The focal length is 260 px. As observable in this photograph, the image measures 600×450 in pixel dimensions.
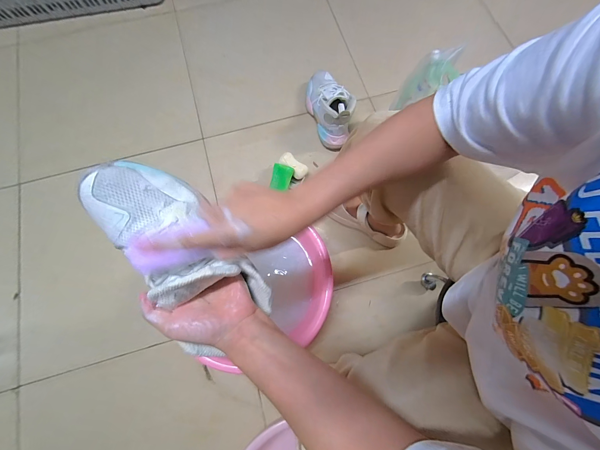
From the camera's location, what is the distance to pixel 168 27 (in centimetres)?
105.0

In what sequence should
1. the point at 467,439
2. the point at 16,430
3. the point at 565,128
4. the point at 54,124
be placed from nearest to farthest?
the point at 565,128
the point at 467,439
the point at 16,430
the point at 54,124

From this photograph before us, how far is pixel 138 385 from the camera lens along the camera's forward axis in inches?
27.27

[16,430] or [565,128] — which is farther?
[16,430]

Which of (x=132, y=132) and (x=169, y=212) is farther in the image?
(x=132, y=132)

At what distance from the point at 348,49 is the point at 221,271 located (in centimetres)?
114.7

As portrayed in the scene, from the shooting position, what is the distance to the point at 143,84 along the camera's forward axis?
1079 millimetres

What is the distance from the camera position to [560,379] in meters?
0.182

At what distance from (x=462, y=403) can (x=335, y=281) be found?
0.452 m

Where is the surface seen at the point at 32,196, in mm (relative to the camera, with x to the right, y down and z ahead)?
(-869, -93, 853)

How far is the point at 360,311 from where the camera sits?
750 millimetres

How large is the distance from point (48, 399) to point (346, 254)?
884 mm

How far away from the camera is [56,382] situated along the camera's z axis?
692mm

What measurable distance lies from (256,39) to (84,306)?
109.3 cm

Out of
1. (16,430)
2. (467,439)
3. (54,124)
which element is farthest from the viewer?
(54,124)

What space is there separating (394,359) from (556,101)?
14.01 inches

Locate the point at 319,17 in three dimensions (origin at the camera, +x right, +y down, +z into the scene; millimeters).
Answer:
(77, -830, 1050)

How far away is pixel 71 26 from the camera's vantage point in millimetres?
1054

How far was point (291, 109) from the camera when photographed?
928 mm

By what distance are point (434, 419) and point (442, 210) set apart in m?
0.266

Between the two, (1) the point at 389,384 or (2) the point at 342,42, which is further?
(2) the point at 342,42

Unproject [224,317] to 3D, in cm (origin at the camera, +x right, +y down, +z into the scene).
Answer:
(-8.1, 9.9, 28.0)

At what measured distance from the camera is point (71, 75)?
1.028 meters
